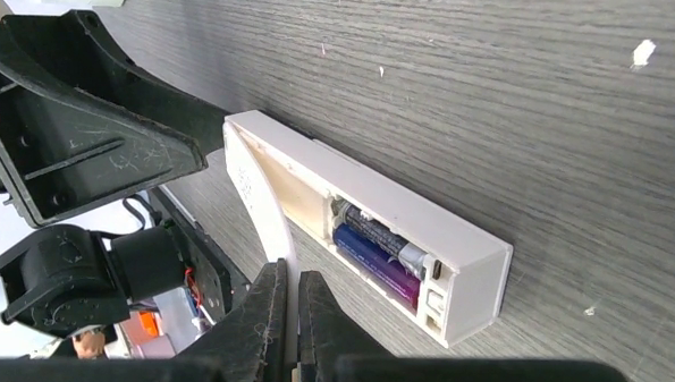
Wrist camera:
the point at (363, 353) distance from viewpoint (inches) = 3.2
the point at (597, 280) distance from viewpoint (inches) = 4.8
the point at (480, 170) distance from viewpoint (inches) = 5.7
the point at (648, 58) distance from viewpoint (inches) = 4.0
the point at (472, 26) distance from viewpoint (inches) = 5.3
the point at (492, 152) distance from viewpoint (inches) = 5.5
